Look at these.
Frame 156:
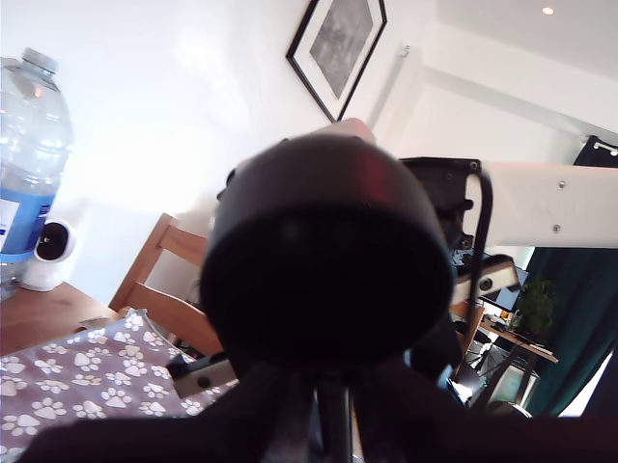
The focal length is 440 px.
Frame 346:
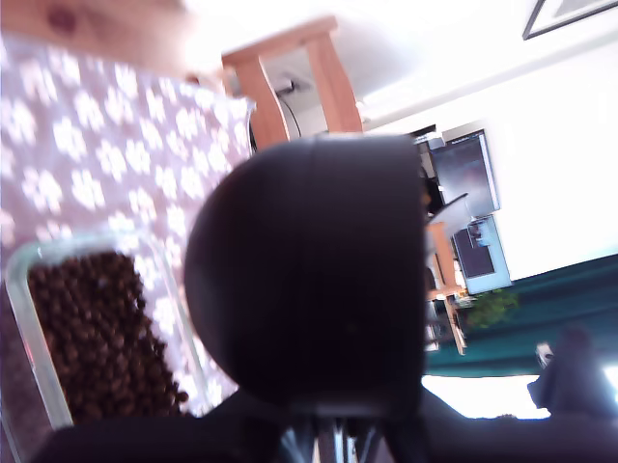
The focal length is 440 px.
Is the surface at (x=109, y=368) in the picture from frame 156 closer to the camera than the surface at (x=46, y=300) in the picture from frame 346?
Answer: no
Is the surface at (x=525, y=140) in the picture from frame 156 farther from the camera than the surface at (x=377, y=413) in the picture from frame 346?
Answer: yes
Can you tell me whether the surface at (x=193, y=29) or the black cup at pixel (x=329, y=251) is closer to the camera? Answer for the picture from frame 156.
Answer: the black cup at pixel (x=329, y=251)
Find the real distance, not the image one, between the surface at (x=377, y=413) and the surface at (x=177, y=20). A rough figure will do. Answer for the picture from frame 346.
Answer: 57 cm
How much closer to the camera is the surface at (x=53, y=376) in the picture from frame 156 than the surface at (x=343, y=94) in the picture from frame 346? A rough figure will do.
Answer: 23 cm
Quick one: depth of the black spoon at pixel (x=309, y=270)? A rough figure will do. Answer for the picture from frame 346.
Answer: 6 cm
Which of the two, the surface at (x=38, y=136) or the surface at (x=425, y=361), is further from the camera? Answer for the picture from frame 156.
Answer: the surface at (x=38, y=136)
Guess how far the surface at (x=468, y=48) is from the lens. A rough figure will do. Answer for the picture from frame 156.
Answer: 307 cm
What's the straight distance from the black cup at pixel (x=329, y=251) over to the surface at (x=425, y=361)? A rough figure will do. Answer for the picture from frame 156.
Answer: 14 cm
